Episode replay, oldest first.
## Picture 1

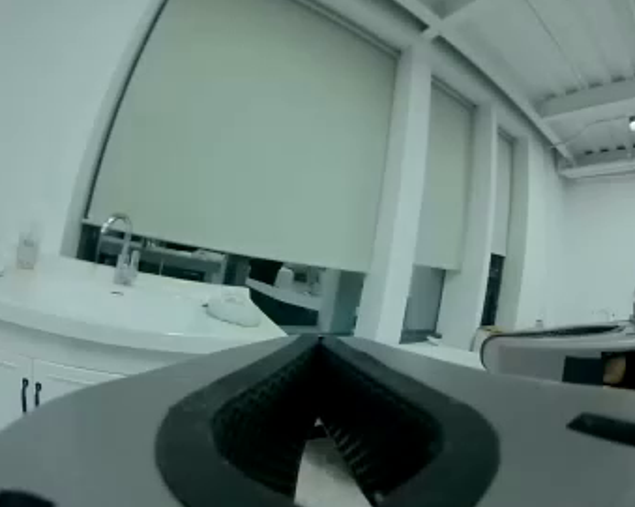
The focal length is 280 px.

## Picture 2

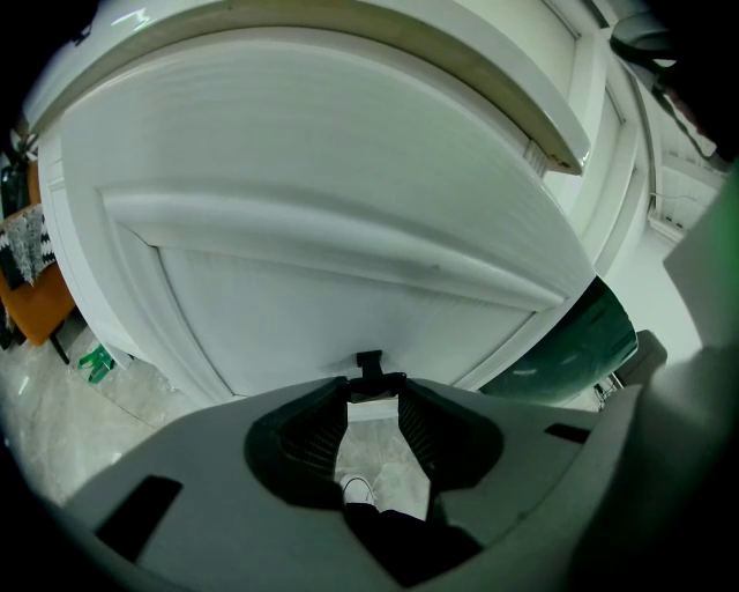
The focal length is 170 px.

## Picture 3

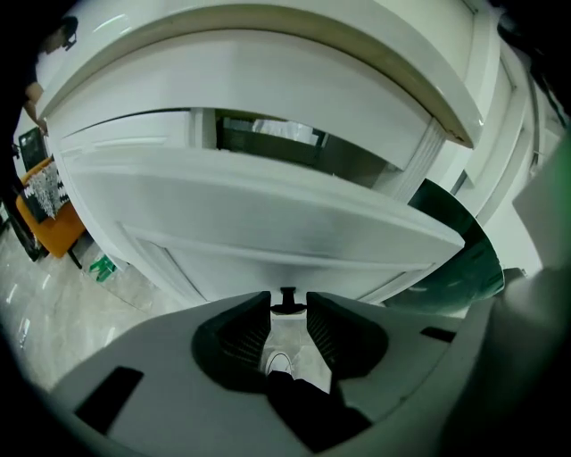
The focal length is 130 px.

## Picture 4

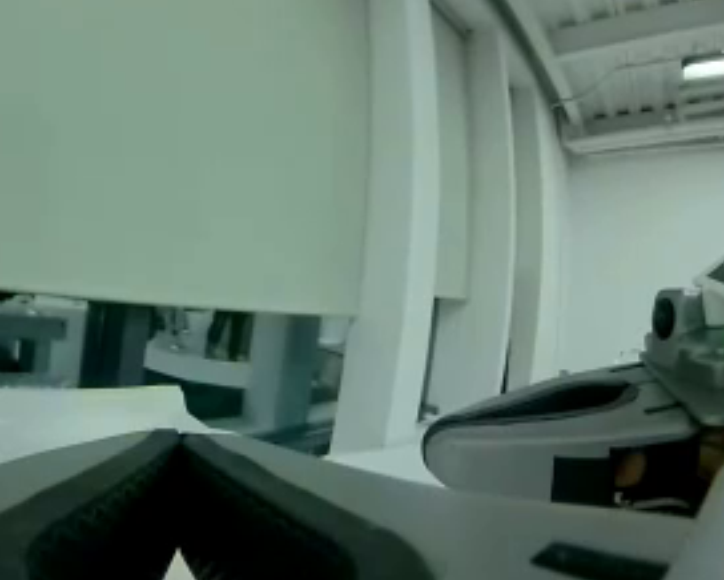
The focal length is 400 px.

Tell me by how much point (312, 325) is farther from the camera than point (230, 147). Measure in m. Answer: 0.553 metres
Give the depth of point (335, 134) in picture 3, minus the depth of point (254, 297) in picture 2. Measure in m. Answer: 0.050 metres
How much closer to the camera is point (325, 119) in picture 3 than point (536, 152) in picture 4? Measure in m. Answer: 2.068 metres
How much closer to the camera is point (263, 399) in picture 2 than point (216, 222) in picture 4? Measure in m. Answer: 0.705 metres
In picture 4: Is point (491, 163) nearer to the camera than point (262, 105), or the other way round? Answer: Point (262, 105)
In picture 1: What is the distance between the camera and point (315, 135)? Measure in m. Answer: 1.150 metres
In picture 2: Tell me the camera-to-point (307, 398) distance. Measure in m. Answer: 0.067 metres
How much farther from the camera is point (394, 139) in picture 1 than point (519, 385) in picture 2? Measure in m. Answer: 0.790 metres
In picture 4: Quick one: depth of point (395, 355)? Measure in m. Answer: 1.116 metres
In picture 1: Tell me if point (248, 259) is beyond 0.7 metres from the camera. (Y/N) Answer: Y
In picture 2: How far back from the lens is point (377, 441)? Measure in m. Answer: 0.404 metres
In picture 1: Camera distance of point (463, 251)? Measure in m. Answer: 1.813 metres
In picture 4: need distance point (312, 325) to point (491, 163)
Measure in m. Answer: 1.078 metres
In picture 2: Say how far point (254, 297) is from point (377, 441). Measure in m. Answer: 0.533 metres
